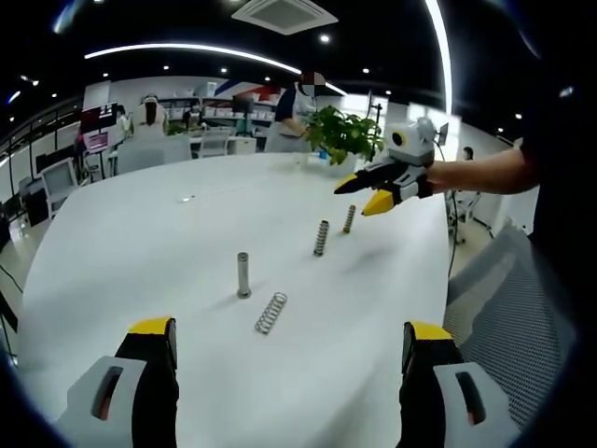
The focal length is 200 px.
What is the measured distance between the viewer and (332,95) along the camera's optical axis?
457.0 centimetres

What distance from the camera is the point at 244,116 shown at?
336.2 centimetres

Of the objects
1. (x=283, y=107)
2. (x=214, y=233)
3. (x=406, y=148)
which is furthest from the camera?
(x=283, y=107)

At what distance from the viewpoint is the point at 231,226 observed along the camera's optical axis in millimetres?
359

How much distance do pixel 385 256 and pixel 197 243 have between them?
1.080ft

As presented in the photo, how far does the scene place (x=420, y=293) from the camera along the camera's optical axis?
0.815 ft

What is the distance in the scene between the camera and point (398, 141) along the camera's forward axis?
0.26m

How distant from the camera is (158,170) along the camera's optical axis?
73.2 centimetres

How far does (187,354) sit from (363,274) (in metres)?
0.25

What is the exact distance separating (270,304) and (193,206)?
32.7 centimetres

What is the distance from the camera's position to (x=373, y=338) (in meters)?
0.18

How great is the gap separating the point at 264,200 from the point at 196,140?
8.796 ft

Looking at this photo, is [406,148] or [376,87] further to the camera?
[376,87]

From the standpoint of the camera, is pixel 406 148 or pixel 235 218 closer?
pixel 406 148

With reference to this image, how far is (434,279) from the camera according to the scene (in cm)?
27.9

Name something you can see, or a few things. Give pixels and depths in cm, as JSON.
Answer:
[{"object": "bare metal pin", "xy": [244, 274], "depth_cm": 20.4}, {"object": "potted plant", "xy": [345, 135], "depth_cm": 75.8}, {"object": "loose spring", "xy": [270, 312], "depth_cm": 19.9}]

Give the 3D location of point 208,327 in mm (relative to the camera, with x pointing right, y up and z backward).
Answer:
(-89, -98, -172)

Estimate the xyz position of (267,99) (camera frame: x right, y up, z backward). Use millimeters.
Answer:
(-752, 3558, -4423)
